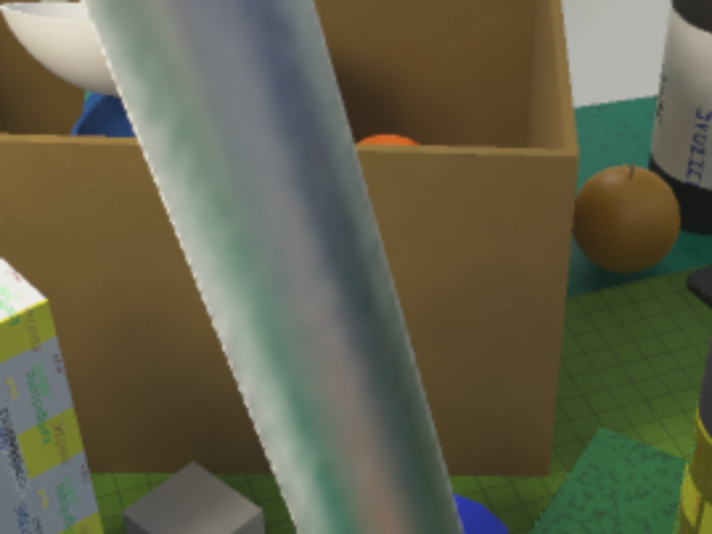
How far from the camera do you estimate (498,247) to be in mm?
671

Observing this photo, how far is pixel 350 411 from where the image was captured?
454 millimetres

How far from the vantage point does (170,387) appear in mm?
743

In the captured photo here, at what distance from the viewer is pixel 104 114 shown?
822mm

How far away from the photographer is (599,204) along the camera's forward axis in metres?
0.879

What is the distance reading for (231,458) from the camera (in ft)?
2.543

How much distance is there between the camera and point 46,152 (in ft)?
2.143

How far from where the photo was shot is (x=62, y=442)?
604 millimetres

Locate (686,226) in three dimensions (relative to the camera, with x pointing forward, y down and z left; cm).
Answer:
(94.8, -3.0, -23.2)

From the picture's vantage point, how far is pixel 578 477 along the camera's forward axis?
0.724m
